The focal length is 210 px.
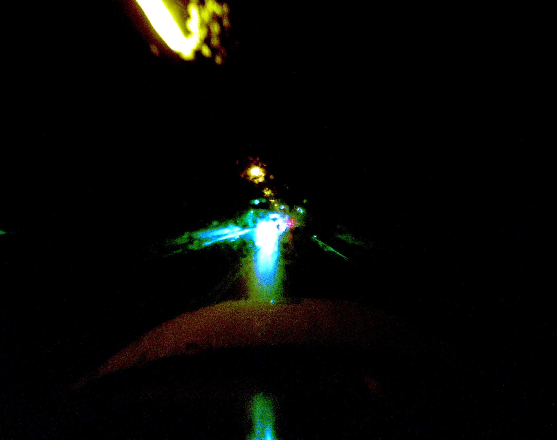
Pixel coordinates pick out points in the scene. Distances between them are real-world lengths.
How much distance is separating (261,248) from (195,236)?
706 cm

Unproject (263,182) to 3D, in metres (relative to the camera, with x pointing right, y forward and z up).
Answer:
(-1.81, 19.79, 3.41)

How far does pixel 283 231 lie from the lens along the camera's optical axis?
1027 inches

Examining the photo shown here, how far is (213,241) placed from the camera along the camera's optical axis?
1500 centimetres

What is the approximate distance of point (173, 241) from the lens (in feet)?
40.1

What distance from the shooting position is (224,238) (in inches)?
691

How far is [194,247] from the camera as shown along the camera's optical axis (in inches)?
463

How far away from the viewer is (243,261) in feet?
24.8

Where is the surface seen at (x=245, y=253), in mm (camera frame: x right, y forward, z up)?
(-1601, 8928, -1476)

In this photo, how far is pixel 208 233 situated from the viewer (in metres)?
18.3

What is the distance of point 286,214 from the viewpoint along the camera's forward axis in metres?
26.2

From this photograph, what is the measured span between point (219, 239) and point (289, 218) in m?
11.6

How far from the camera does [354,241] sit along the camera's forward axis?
33.9ft

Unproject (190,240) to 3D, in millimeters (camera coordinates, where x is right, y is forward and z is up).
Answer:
(-6423, 14485, -1511)
